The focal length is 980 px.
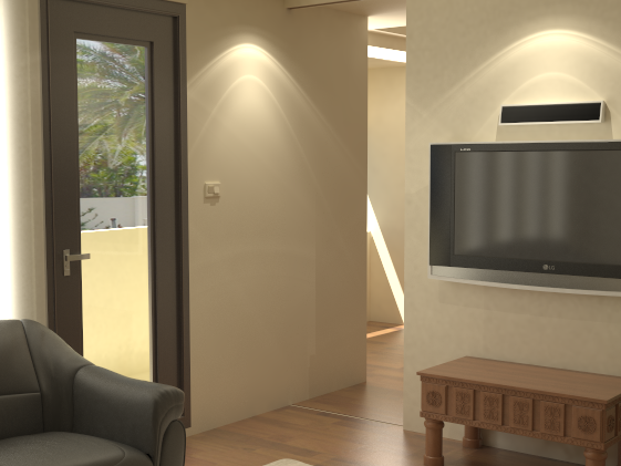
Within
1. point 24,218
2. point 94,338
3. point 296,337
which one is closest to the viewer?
point 24,218

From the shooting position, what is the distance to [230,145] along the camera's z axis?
5.84 m

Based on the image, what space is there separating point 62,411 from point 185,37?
7.46ft

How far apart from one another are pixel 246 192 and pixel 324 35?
1.29 metres

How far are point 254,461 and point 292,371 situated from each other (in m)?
1.27

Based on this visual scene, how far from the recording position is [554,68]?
5.13 meters

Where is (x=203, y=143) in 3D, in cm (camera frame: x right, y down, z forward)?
(-62, -52, 566)

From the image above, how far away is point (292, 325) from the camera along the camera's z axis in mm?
6396

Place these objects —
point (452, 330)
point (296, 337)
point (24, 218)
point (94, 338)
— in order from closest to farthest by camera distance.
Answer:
point (24, 218) < point (94, 338) < point (452, 330) < point (296, 337)

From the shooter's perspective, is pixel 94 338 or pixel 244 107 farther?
pixel 244 107

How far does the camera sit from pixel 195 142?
18.4ft

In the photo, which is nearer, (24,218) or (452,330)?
(24,218)

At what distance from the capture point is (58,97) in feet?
15.9

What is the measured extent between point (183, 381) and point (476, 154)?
6.83 ft

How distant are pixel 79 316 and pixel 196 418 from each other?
1090 millimetres

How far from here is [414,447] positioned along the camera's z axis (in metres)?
5.45

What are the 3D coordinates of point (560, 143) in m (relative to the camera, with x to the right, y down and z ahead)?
(1.26, -0.45, 5.01)

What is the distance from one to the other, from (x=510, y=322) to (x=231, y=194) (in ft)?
5.88

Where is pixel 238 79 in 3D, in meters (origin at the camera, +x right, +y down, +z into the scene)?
(-0.43, -0.92, 5.88)

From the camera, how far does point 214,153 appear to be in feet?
18.8

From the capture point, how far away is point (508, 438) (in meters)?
5.41

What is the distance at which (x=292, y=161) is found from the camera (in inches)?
249

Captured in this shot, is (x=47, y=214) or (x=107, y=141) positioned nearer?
(x=47, y=214)
